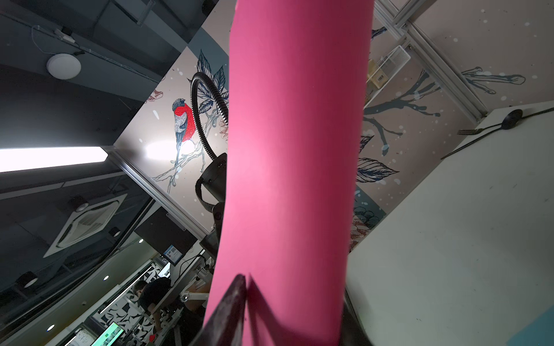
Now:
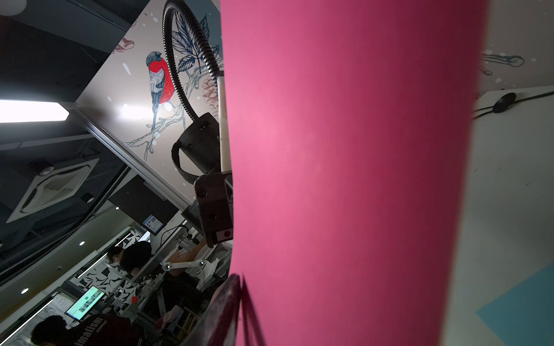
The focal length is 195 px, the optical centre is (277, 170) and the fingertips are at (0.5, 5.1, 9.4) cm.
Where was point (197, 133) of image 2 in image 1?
[215, 170]
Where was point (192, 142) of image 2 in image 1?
[212, 178]
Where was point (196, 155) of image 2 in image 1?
[215, 188]
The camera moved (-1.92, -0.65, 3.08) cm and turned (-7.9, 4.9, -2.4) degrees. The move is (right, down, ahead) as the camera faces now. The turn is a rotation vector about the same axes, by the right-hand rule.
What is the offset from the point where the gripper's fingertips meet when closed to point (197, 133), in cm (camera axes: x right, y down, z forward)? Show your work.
Match in image 1: (215, 170)
Lens distortion: small
With the camera's turn undone = (215, 170) rotated by (7.9, -4.9, 2.4) degrees = (196, 139)
Disparity in y = 139 - 133 = 6 px, too small to triangulate
Estimated depth ≈ 23.8 cm
Right of the camera ≈ -9.9 cm
Down from the camera ≈ -4.3 cm
Offset = (right, down, depth) - fingertips = (-9.9, -4.3, 23.8) - (0.5, 5.1, 9.4) = (-10.4, -9.4, 14.4) cm
Between the fingers? no
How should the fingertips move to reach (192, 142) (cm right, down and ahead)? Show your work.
Match in image 1: (212, 178)
Lens distortion: small
With the camera's turn undone = (212, 178) rotated by (7.9, -4.9, 2.4) degrees = (193, 148)
Disparity in y = 148 - 142 = 6 px, too small to triangulate
Estimated depth ≈ 24.0 cm
Right of the camera ≈ -10.5 cm
Down from the camera ≈ -3.3 cm
Offset = (right, down, depth) - fingertips = (-10.5, -3.3, 24.0) - (0.5, 5.1, 9.4) = (-11.0, -8.4, 14.6) cm
Between the fingers? no
